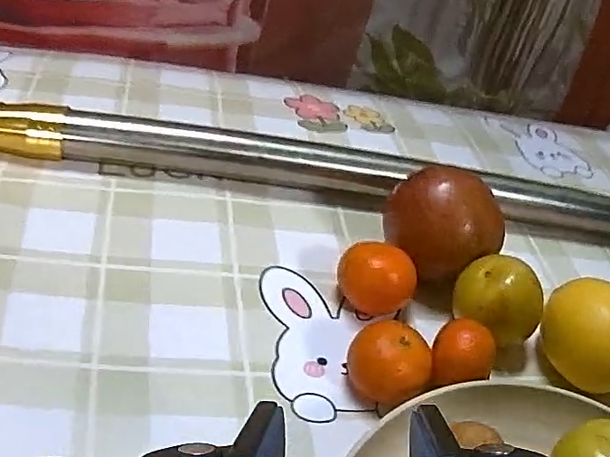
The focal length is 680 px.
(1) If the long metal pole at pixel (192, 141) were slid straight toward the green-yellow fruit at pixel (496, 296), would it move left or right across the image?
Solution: right
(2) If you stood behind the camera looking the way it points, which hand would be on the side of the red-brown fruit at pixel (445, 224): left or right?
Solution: right
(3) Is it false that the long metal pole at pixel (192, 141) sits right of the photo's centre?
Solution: yes
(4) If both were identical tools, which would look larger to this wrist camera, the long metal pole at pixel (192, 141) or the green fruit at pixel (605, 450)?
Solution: the green fruit
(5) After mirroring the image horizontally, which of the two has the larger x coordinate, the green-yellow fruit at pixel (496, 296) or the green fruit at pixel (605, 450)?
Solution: the green-yellow fruit
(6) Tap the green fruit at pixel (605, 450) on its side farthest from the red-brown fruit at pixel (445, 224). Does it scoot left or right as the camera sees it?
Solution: left
